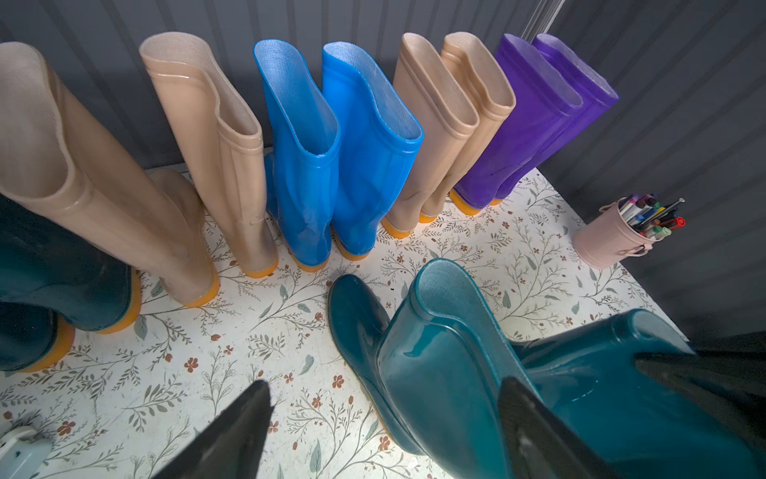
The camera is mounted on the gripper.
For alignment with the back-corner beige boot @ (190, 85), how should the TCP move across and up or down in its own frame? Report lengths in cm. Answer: left: 18.5 / up: 9.5
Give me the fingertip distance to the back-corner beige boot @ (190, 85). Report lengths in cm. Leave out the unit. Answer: 31.0
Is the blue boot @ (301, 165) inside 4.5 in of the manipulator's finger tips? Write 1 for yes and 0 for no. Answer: 0
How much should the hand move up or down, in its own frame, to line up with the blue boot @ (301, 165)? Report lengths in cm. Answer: up: 3.5
